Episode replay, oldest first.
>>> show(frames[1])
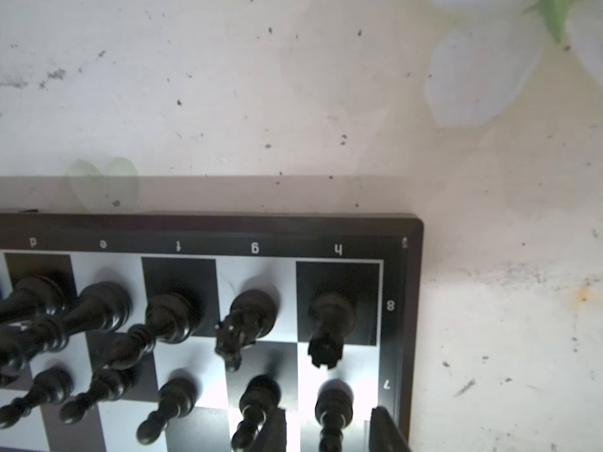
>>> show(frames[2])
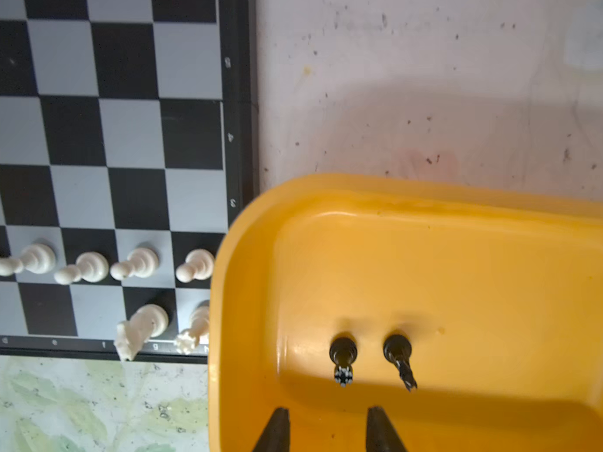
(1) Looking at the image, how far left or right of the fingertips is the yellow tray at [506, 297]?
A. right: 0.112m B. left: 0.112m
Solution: A
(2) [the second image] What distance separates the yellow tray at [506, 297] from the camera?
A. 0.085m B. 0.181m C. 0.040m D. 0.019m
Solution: B
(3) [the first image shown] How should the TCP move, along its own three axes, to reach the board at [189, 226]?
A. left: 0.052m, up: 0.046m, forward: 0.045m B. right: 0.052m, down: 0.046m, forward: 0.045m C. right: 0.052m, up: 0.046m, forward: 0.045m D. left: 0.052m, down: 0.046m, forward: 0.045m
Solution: A
